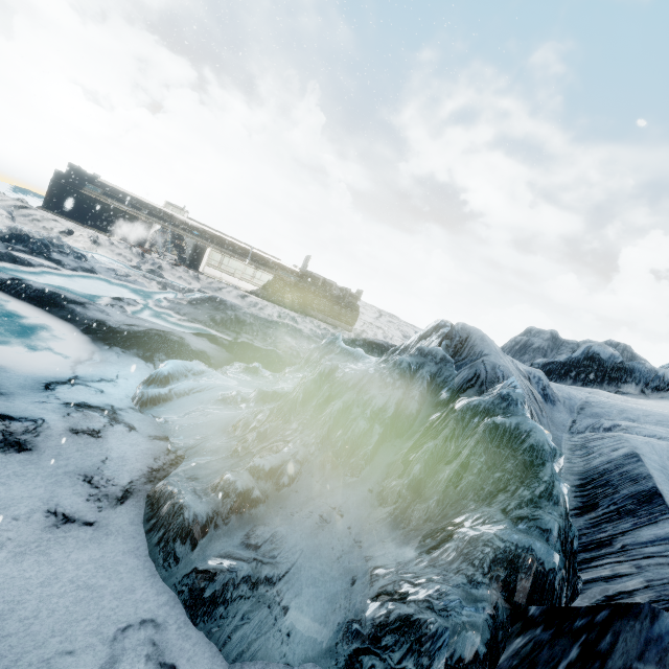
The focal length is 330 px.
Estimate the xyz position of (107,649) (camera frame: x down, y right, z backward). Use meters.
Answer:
(3.39, -2.45, -3.60)

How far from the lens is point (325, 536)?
480 cm

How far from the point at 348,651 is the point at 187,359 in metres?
10.3

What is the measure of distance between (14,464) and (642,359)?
46.2 m

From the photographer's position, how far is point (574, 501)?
5840 millimetres

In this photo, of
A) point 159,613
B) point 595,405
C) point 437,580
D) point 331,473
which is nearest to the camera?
point 437,580

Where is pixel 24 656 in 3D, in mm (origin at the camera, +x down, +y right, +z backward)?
(3165, -3042, -3283)

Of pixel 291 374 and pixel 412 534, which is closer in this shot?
pixel 412 534

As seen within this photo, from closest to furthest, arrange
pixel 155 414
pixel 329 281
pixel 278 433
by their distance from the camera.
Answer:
pixel 278 433 < pixel 155 414 < pixel 329 281

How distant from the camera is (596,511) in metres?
5.38

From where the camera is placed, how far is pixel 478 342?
8.20m

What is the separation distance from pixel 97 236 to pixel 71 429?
29.2 meters

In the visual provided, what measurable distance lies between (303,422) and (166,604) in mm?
3191

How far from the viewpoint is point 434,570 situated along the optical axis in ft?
13.1

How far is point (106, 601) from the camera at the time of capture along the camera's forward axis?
13.3 ft

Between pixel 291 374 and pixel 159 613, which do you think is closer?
pixel 159 613

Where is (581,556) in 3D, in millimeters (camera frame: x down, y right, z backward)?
(3071, 3418, -4625)

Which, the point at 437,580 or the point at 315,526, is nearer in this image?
the point at 437,580

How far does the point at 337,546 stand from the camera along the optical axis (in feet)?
15.4

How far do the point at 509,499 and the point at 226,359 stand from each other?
38.6 feet

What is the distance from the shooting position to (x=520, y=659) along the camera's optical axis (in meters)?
3.28

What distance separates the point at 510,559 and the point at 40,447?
719 centimetres

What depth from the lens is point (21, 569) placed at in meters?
4.01
